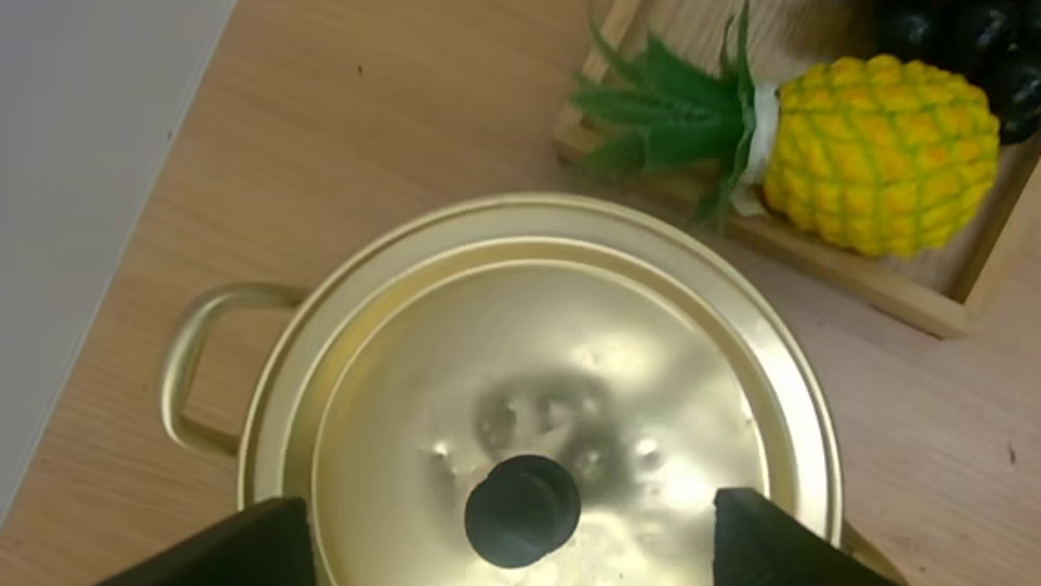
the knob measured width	3.2 centimetres
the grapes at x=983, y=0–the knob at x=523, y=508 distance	20.2 centimetres
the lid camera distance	19.9 centimetres
